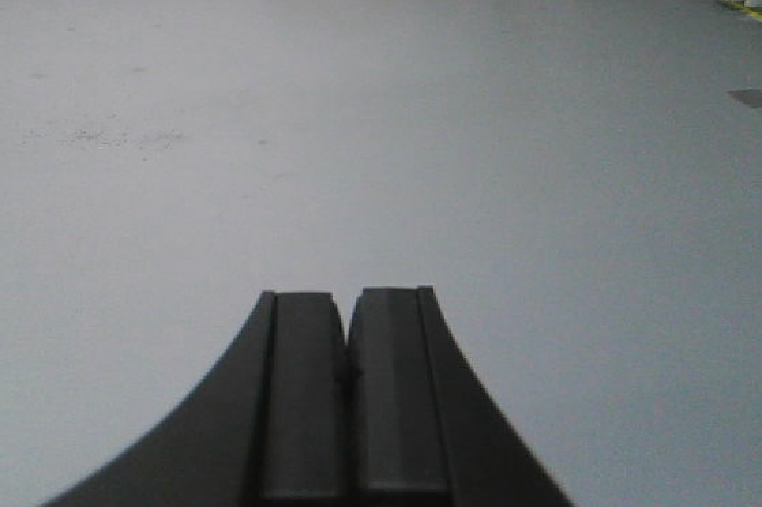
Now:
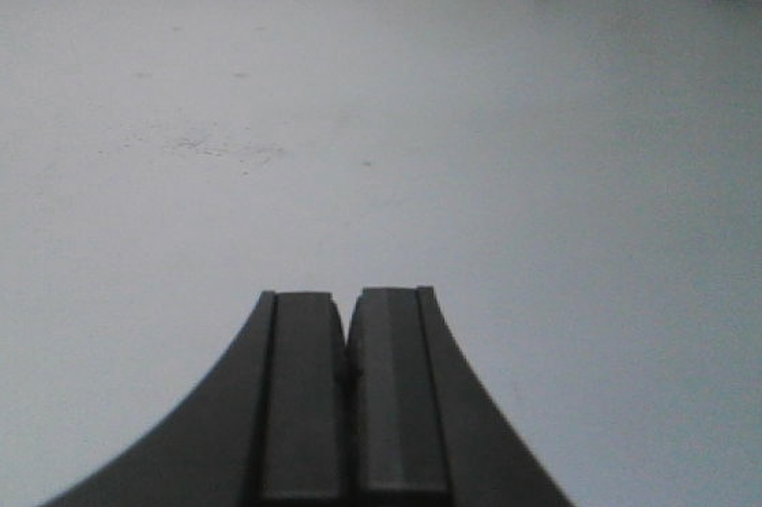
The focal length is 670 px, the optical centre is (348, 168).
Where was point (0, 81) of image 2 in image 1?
out of view
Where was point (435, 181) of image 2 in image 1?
[326, 154]
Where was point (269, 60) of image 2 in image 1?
[166, 55]
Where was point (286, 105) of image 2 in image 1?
[185, 95]
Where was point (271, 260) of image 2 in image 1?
[173, 234]
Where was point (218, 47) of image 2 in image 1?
[115, 44]
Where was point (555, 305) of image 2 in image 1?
[431, 249]
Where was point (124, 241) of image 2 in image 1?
[26, 230]
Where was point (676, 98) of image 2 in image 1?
[541, 68]
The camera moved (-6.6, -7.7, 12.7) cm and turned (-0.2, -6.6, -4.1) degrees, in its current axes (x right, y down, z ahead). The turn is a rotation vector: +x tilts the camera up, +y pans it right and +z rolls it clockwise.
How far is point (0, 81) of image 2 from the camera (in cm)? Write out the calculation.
Same point in image 1: out of view, so can't triangulate
Estimated depth: about 231.5 cm
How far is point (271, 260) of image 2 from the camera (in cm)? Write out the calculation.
Same point in image 1: (173, 234)
Lens distortion: small
With the camera's turn undone = (173, 234) rotated by (0.2, 6.6, 4.1) degrees = (249, 220)
Shift in y = 220 - 260 = -40 px
Pixels from centre = 220 - 168 = 52 px
Depth = (focal length * move down - pixels from centre * move ahead) / shift = (670 * (-7.7) - 52 * 12.7) / (-40) = (-5159 - 660.4) / (-40) = -5819.4 / (-40) = 145.5 cm
